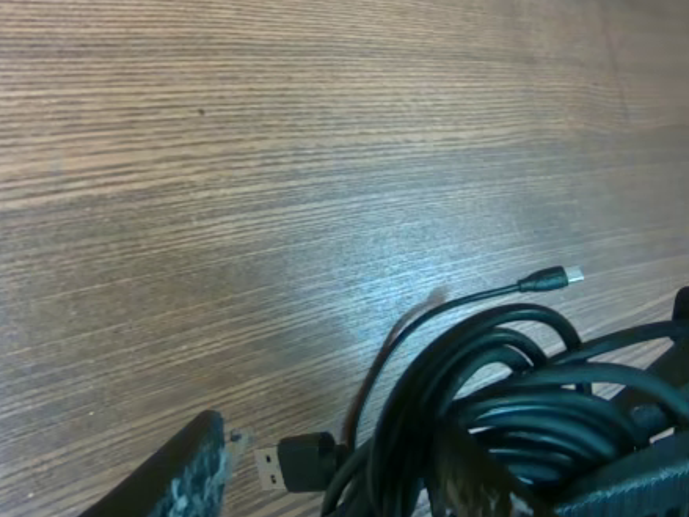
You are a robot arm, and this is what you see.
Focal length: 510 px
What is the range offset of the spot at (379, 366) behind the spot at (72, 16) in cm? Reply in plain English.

The spot at (379, 366) sits deeper in the scene than the spot at (72, 16), by 4.2 centimetres.

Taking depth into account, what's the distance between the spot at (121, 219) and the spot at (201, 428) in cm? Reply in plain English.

A string stretched from the spot at (121, 219) to the spot at (201, 428) would measure 12.0 centimetres.

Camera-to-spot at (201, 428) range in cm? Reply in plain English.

The distance from the camera to the spot at (201, 428) is 8.3 centimetres.

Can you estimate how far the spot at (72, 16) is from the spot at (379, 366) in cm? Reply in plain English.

The distance of the spot at (379, 366) from the spot at (72, 16) is about 18.3 centimetres.

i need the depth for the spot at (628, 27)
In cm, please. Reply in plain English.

Relative to the camera, the spot at (628, 27) sits at a depth of 39.1 centimetres.

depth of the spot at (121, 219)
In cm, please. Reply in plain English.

The spot at (121, 219) appears at a camera distance of 18.0 centimetres.

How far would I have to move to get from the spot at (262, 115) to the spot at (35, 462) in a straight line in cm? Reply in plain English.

The Euclidean distance from the spot at (262, 115) to the spot at (35, 462) measures 15.2 centimetres.

